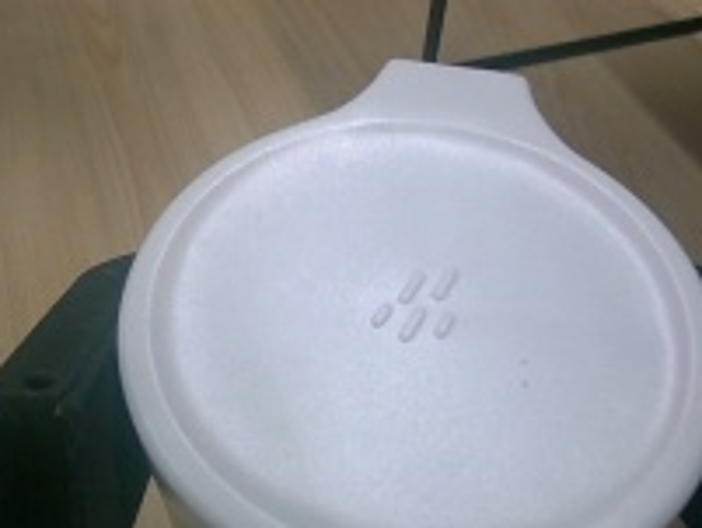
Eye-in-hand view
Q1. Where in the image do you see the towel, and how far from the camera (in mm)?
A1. I can't see the towel here.

Q2. Estimate how far from the lens the point at 288,410 is. Report lengths in mm.
A2. About 74 mm.

Q3. Quick one: depth of the white lid located at 427,340 in mm?
A3. Looks like 80 mm.

Q4. what depth is the point at 490,431 at
Report lengths in mm.
A4. Looks like 73 mm.

